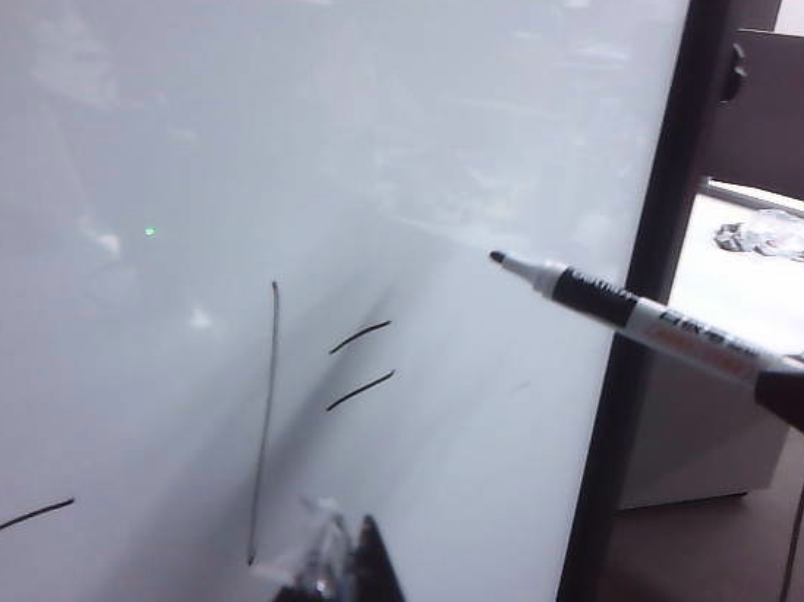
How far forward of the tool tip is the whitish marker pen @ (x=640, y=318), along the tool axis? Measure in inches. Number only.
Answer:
5
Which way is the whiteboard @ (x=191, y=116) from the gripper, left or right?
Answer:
left
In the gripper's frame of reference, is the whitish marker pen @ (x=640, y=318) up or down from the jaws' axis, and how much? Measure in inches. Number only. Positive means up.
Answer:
-2
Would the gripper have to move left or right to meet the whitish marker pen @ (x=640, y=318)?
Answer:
right
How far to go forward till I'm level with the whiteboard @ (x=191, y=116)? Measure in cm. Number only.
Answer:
13
